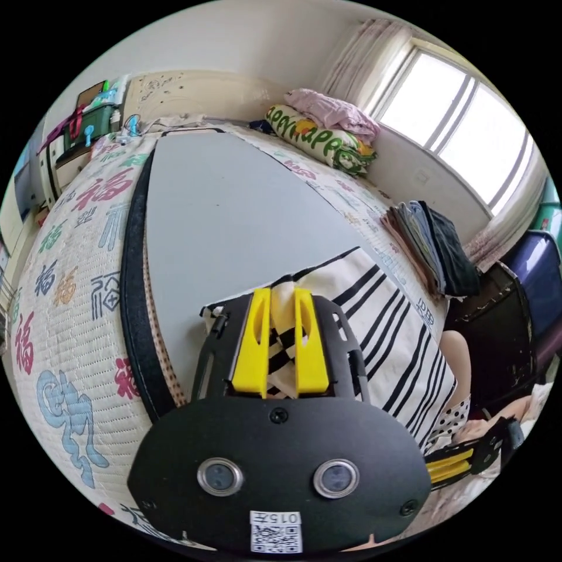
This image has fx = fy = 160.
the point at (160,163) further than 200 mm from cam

Yes.

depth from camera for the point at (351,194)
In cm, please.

82.1 cm.

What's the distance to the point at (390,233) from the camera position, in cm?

67.5 cm.

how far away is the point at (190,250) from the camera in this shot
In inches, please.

10.0 in.

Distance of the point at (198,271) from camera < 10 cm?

No.

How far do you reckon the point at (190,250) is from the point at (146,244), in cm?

9.5 cm.

